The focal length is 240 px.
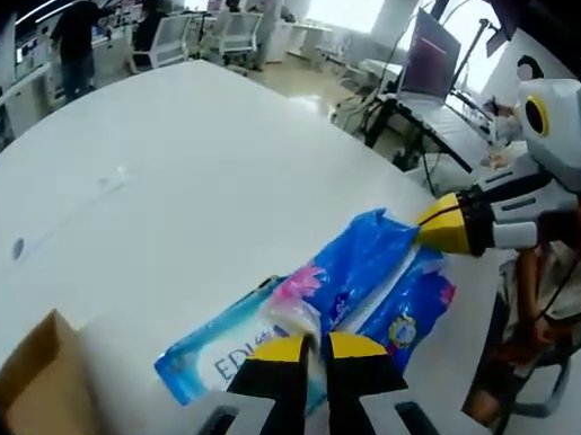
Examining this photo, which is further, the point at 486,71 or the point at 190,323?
the point at 486,71

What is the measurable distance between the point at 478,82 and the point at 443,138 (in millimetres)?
3970

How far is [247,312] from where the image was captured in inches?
7.82

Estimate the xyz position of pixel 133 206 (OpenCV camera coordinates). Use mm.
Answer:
(-224, -17, 285)

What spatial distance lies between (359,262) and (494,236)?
0.297 ft

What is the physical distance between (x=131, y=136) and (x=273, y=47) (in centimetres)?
361.8

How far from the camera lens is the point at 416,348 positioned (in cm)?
22.5

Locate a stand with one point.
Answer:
(471, 49)

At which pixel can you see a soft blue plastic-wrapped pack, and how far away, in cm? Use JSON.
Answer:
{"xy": [368, 262], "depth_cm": 13.7}

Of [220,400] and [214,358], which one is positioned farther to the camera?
[214,358]

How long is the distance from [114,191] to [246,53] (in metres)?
2.883

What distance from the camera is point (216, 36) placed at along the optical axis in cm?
204.5

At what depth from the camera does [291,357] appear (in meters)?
0.081

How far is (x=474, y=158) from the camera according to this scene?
408 mm

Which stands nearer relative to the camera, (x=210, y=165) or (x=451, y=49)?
(x=210, y=165)

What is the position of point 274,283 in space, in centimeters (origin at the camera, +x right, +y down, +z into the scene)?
(-1.6, 6.3, 22.3)

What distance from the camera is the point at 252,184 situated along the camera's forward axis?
0.351 metres

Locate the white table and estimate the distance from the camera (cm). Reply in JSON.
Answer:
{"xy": [174, 163], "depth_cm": 35.2}

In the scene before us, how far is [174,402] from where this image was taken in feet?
0.503

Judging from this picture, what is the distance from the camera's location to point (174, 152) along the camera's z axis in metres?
0.369
